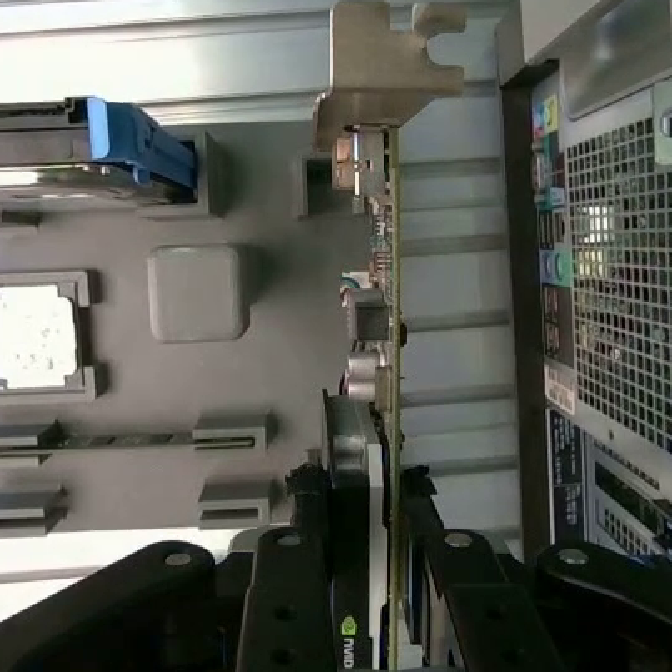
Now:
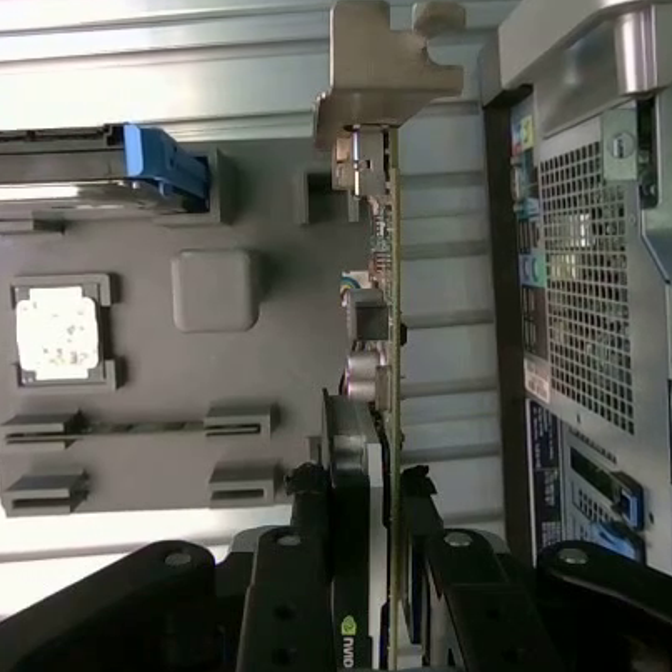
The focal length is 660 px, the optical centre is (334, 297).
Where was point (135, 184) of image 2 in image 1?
[104, 169]
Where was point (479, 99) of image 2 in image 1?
[496, 78]
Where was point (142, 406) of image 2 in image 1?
[125, 416]
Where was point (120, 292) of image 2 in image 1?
[100, 291]
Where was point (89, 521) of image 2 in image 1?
[67, 541]
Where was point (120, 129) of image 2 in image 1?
[84, 104]
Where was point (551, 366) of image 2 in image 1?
[577, 374]
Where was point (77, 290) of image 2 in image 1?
[52, 290]
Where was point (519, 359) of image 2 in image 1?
[538, 365]
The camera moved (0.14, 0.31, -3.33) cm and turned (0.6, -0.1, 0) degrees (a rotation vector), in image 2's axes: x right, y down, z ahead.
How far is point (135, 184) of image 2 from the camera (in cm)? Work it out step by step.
Same point in image 1: (104, 169)
Lens distortion: small
With the camera's turn undone = (104, 169) rotated by (-0.6, 0.1, 0) degrees = (106, 176)
Disparity in x = 106 - 135 = -29 px
Pixels from centre = 106 - 334 = -228 px
Depth = (focal length × move right - pixels from centre × move ahead) / disparity = (660 × 0.14 - (-228) × (-3.33)) / (-29) = (92.4 - 759.24) / (-29) = -666.84 / (-29) = 23.0 cm
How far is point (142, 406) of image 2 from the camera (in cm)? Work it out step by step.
Same point in image 1: (125, 416)
Lens distortion: small
With the camera's turn undone = (125, 416) rotated by (-0.6, 0.1, 0) degrees = (126, 423)
Disparity in y = 423 - 406 = 17 px
Pixels from centre = 423 - 297 = 126 px
Depth = (focal length × move down - pixels from centre × move ahead) / disparity = (660 × 0.31 - 126 × (-3.33)) / 17 = (204.6 - (-419.58)) / 17 = 624.18 / 17 = 36.7 cm
